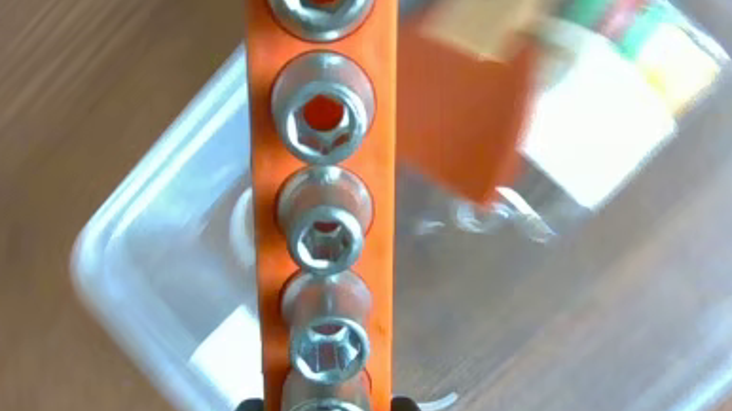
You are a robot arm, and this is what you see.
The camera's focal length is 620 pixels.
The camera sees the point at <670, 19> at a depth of 28.3 centimeters.
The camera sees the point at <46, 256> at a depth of 31.5 centimeters.
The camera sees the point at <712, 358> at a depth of 30.2 centimeters.
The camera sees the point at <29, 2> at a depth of 30.7 centimeters.
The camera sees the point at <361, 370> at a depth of 7.9 centimeters.
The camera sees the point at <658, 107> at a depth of 26.8 centimeters.
